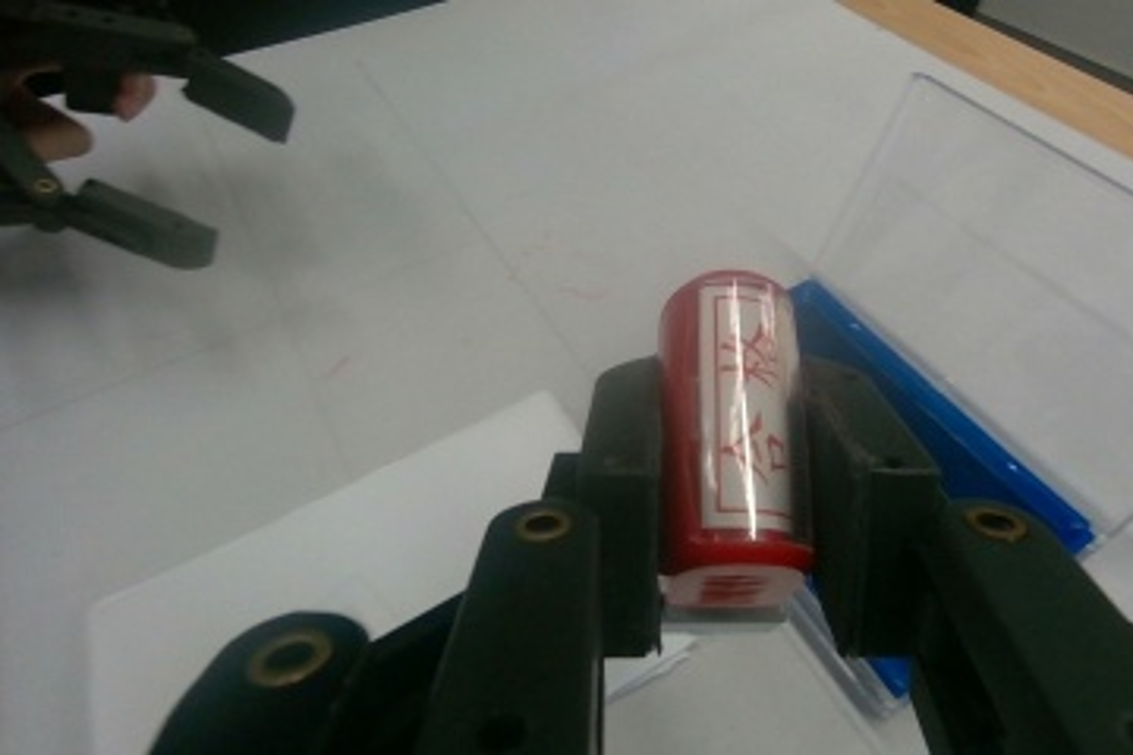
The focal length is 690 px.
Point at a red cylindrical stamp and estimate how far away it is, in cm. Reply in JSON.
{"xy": [734, 448], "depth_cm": 8.7}
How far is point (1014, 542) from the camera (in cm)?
6.6
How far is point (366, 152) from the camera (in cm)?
35.6
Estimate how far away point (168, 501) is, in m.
0.231
